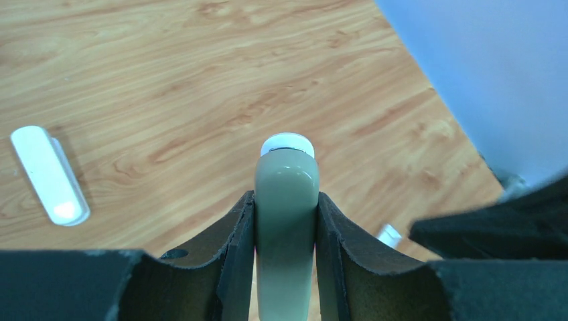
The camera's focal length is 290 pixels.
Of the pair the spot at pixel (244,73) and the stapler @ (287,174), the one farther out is the spot at pixel (244,73).
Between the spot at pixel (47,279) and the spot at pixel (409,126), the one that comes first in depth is the spot at pixel (47,279).
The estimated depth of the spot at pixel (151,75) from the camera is forty centimetres.
